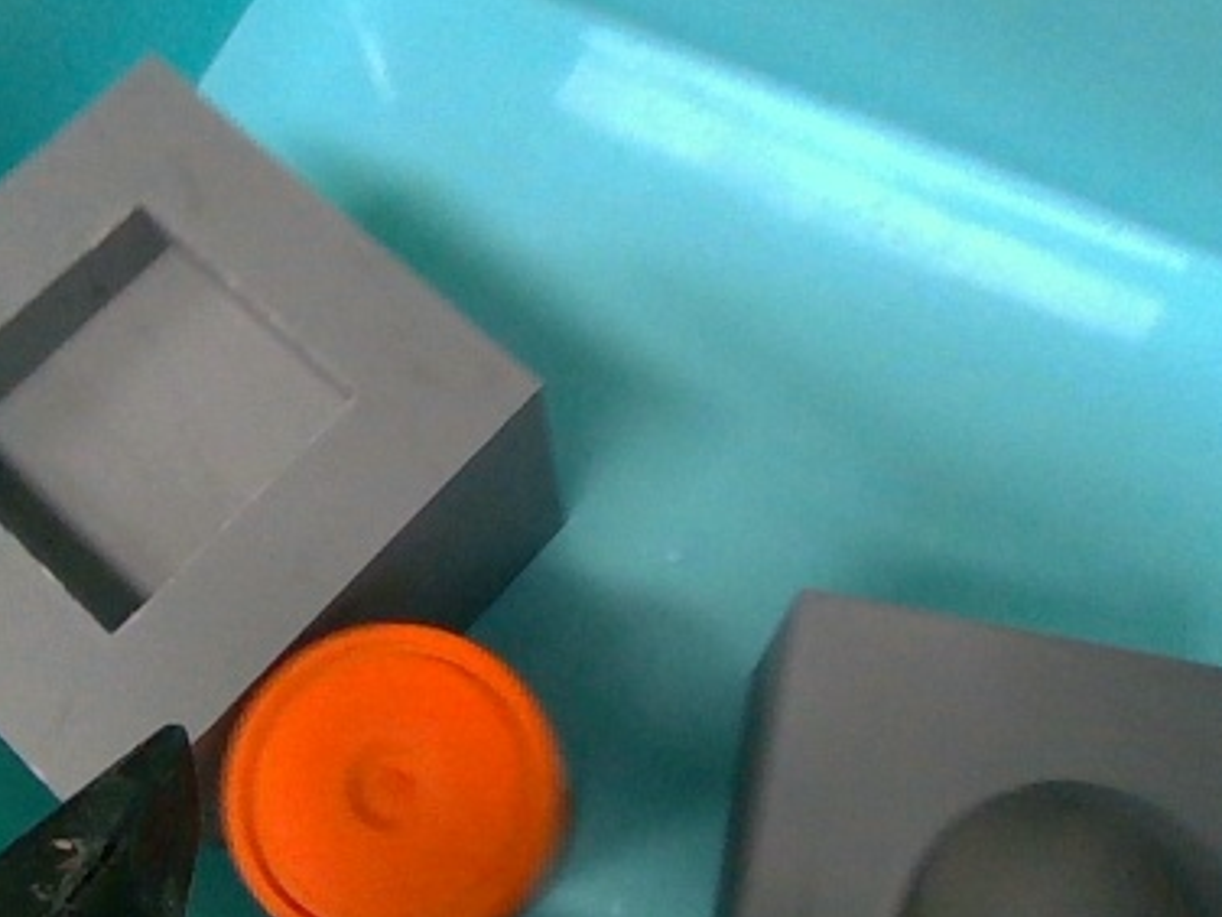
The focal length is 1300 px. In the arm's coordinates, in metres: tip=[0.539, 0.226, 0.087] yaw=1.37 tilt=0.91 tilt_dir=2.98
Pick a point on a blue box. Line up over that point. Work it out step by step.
Blue box: at (1018, 186)
Spot straight below the gripper: (671, 898)
Gap right in the picture: about 0.077 m
Gap up in the picture: about 0.151 m
Picture right, in the arm's axes = (cos(yaw), sin(yaw)) = (cos(1.37), sin(1.37)) = (0.199, 0.980)
Picture up, in the arm's axes = (-sin(yaw), cos(yaw)) = (-0.980, 0.199)
Move = gap right * picture right + gap up * picture up = 0.077 * (0.199, 0.980) + 0.151 * (-0.980, 0.199) = (-0.133, 0.106) m
New position = tip + move = (0.539, 0.226) + (-0.133, 0.106) = (0.406, 0.332) m
Length of the move = sqrt((-0.133)^2 + 0.106^2) = 0.170 m
Lined up before the move (within 0.02 m)? 0.170 >= 0.02, so no
